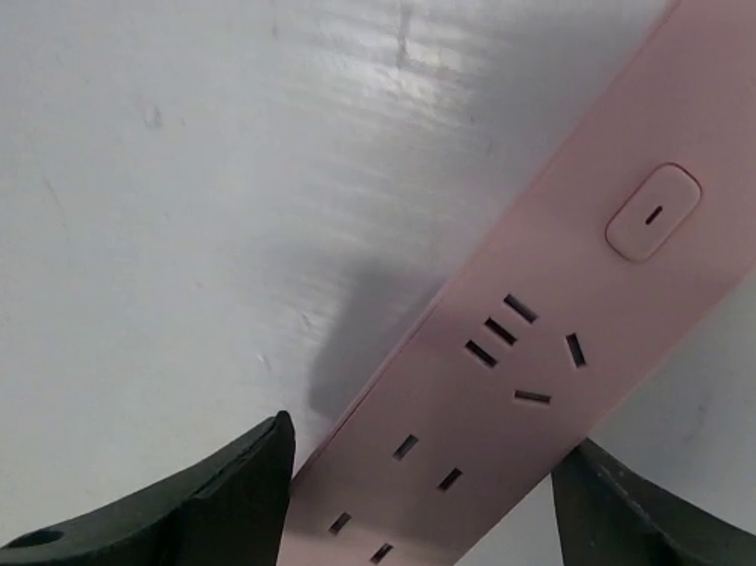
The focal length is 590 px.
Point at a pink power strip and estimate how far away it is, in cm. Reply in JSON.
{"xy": [604, 302], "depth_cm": 11.3}
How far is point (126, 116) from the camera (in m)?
0.135
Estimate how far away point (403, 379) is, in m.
0.122
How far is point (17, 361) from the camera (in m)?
0.165
